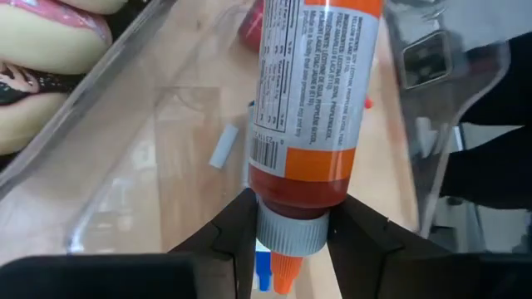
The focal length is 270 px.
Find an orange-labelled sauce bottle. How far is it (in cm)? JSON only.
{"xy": [312, 99], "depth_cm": 7.8}
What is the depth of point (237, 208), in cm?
8.2
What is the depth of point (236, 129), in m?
0.208
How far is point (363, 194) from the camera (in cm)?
25.2
